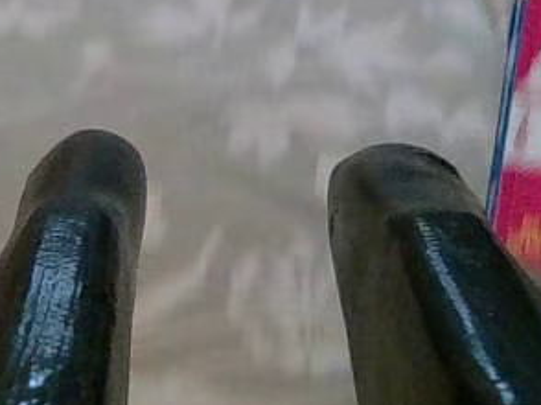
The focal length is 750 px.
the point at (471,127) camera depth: 32.2 cm
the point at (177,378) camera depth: 24.2 cm
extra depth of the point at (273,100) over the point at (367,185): 23.2 cm
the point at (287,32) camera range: 35.3 cm
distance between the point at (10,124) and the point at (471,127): 19.4 cm
